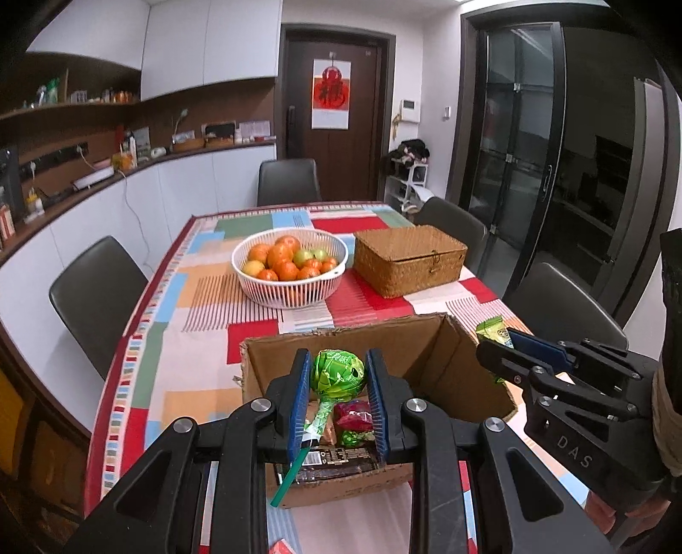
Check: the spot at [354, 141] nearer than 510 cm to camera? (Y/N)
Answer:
Y
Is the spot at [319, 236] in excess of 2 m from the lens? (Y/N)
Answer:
N
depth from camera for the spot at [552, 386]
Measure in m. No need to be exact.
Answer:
0.09 m
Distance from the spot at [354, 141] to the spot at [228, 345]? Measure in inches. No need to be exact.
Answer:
89 in
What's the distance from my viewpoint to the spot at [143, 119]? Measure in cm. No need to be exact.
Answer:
132 cm
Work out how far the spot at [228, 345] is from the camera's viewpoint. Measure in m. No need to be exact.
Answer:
0.43 m
